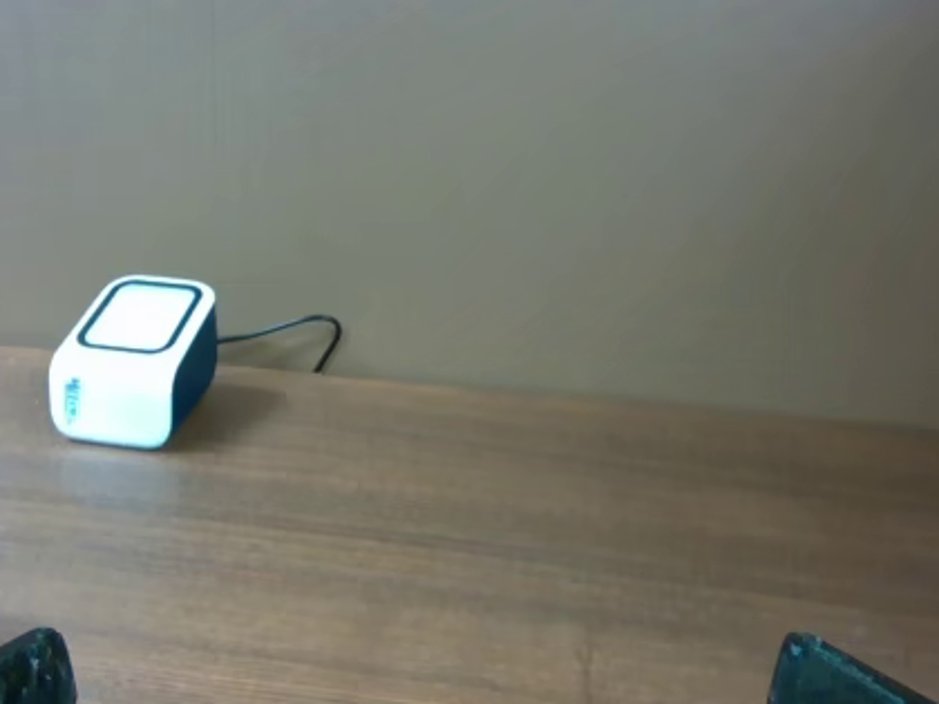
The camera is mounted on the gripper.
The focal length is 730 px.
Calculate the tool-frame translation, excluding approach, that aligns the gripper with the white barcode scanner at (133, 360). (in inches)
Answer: The gripper should go 7.9 in left and 4.3 in down.
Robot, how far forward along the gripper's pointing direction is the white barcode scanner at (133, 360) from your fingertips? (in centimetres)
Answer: Approximately 38.7 cm.
